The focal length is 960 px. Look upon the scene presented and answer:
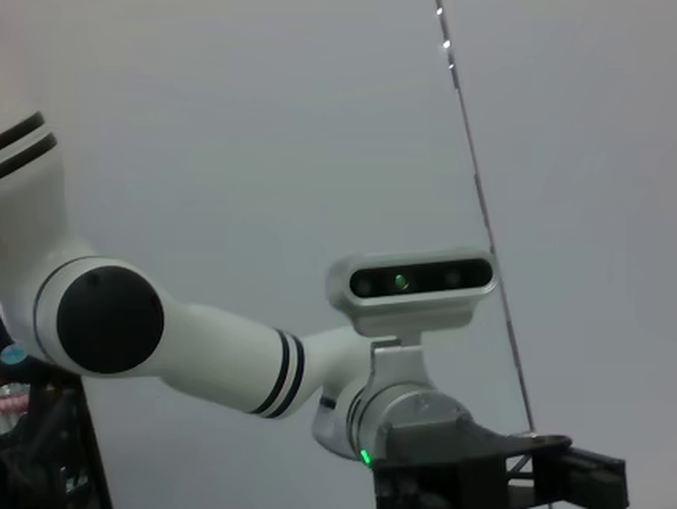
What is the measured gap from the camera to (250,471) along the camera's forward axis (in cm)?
90.4

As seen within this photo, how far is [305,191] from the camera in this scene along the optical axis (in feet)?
2.917

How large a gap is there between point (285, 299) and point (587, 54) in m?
0.352

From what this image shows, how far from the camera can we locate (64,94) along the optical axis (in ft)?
2.918

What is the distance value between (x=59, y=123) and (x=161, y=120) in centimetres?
9.2

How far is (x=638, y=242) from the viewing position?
0.881m

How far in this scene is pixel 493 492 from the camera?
0.465 meters

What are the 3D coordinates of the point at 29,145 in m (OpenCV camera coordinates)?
(-0.160, -0.056, 0.505)

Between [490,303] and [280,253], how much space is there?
0.199m

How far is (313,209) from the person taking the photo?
2.917ft

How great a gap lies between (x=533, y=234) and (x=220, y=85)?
0.317 meters

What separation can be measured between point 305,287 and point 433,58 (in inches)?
9.36

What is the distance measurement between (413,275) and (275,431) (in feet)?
1.287

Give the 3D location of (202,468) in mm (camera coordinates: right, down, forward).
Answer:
(-129, 203, 905)

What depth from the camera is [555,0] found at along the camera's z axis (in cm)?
88.0

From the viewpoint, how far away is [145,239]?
89.2 centimetres

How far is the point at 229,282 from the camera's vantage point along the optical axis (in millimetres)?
892

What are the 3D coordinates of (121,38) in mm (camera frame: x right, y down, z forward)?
(-197, -195, 889)
